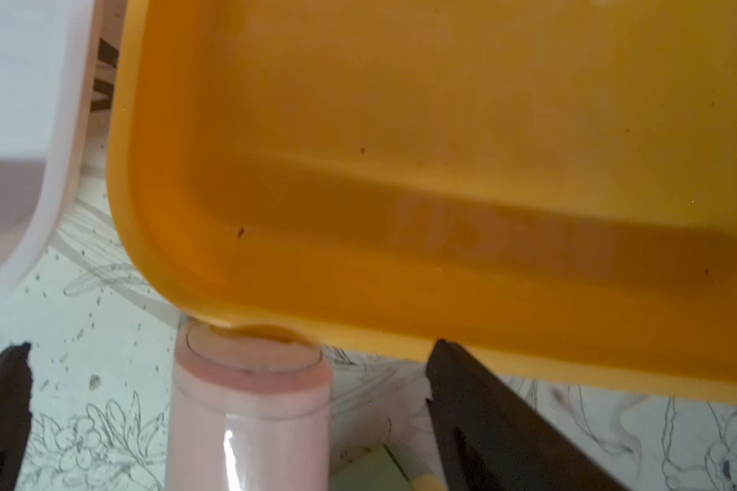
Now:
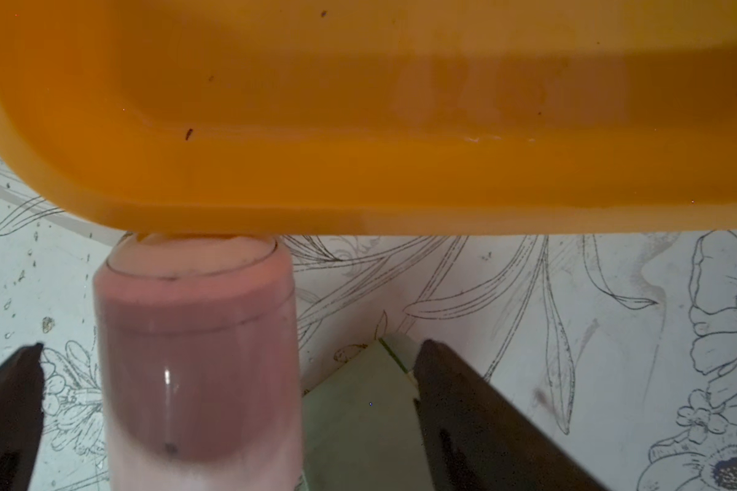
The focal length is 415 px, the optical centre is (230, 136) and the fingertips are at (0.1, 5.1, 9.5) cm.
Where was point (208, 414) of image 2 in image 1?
out of view
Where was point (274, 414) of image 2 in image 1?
out of view
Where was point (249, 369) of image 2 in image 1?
[298, 458]
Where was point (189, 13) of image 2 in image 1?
[254, 131]
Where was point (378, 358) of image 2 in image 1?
[381, 462]
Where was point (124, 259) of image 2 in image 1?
[205, 346]
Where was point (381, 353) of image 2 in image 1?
[384, 458]
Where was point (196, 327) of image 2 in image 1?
[264, 416]
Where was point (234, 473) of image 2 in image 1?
out of view
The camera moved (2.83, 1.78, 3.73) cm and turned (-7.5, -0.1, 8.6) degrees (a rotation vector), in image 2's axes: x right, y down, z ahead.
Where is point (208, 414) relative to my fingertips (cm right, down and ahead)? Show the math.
In image 1: out of view, so can't triangulate
Depth ≈ 9.7 cm
Right of the camera ≈ -0.5 cm
Down from the camera ≈ 6.1 cm
From the fingertips = (right, down, depth) - fingertips = (-0.5, 6.1, 9.7) - (0.1, 5.1, 9.5) = (-0.6, 1.0, 0.2) cm
Would closing now pinch that exact spot? yes
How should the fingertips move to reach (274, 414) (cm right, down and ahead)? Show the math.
In image 1: out of view, so can't triangulate
Depth ≈ 10.2 cm
Right of the camera ≈ 1.1 cm
Down from the camera ≈ 6.4 cm
From the fingertips = (right, down, depth) - fingertips = (1.1, 6.4, 10.2) - (0.1, 5.1, 9.5) = (1.0, 1.3, 0.7) cm
Would closing now pinch that exact spot? maybe
